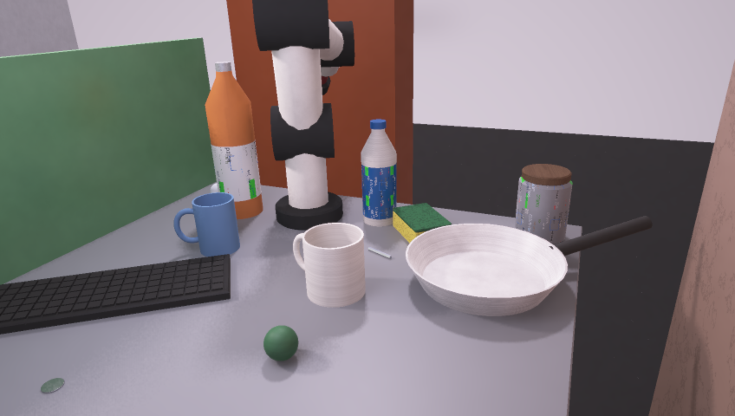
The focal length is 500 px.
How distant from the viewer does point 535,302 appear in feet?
2.25

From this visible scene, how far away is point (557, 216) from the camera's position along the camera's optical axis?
857 mm

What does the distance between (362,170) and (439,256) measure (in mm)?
234

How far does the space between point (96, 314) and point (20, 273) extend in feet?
0.79

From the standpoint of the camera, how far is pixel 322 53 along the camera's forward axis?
1033 millimetres

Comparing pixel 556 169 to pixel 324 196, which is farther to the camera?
pixel 324 196

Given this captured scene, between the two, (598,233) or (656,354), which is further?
(656,354)

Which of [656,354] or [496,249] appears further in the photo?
[656,354]

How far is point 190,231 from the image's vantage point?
38.72 inches

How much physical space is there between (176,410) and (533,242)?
58.0cm

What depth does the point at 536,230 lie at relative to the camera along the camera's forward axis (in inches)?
34.26

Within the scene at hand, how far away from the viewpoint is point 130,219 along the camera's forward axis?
103.2 cm

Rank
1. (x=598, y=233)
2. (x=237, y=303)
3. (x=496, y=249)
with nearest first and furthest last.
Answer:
1. (x=237, y=303)
2. (x=598, y=233)
3. (x=496, y=249)

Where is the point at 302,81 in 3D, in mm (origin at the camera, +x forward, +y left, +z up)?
(850, 110, 216)

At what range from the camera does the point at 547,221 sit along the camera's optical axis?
2.819 ft

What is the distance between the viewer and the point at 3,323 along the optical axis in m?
0.68

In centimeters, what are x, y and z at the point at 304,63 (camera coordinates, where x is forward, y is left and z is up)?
(82.9, 10.5, 24.1)

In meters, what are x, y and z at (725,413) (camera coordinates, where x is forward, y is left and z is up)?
(0.616, -0.443, -0.255)

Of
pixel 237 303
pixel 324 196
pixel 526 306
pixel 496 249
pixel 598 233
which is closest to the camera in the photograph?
pixel 526 306

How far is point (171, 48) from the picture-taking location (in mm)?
1075

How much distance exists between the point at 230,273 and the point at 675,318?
819mm

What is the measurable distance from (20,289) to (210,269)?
0.938 feet

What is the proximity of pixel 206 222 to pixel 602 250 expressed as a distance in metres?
2.30
